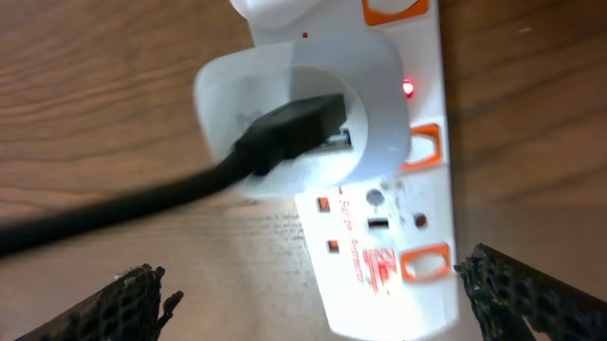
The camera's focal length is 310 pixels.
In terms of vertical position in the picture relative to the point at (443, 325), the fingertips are further up.
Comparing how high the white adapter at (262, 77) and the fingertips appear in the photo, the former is higher.
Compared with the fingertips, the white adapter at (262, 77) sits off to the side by 1.1 cm left.
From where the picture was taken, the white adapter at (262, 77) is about 8.7 cm away.
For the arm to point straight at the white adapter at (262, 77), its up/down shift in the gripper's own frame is 5.9 cm up.
